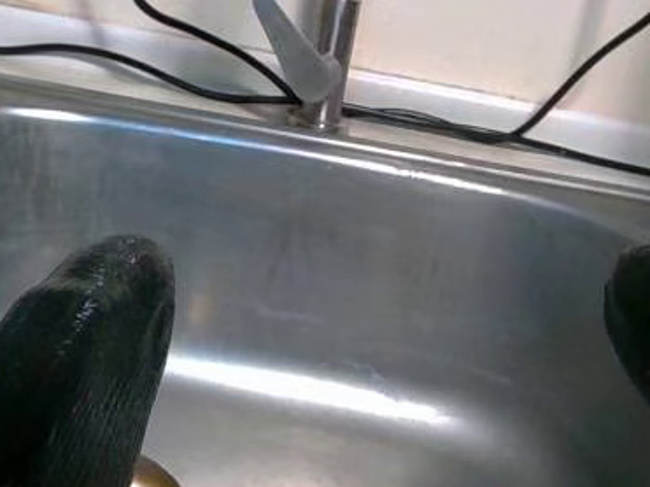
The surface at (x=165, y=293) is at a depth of 10 centimetres.
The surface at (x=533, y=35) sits 53 centimetres from the camera.
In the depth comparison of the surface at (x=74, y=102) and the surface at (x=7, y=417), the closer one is the surface at (x=7, y=417).
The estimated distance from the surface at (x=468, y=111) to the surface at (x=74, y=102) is 29 centimetres.
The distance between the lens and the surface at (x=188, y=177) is 47 centimetres.
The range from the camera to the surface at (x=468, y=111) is 55 centimetres.
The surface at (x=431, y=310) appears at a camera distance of 49 centimetres.
